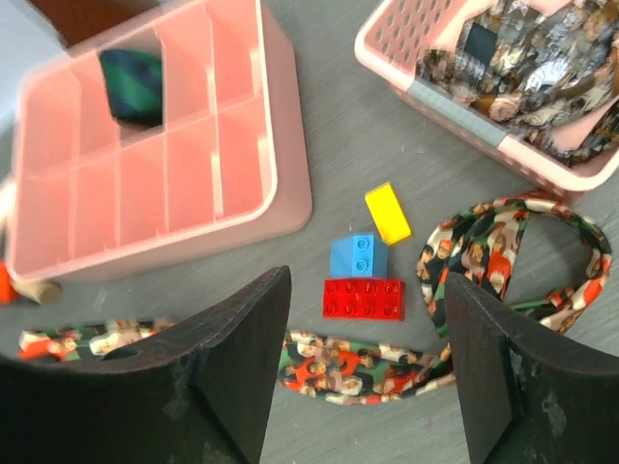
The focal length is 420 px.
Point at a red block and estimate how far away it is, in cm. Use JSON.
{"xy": [364, 298], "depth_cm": 32.9}
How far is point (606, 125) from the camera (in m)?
0.317
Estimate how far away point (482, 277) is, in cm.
32.7
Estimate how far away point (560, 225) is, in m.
0.327
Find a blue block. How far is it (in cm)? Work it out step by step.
Pixel: (358, 256)
Edges: (358, 233), (358, 277)
Apparent size = 277 - 233 = 44 px
Physical size ≈ 3.5 cm
Distance = focal length × physical size / apparent size = 420 × 3.5 / 44 = 33.4 cm
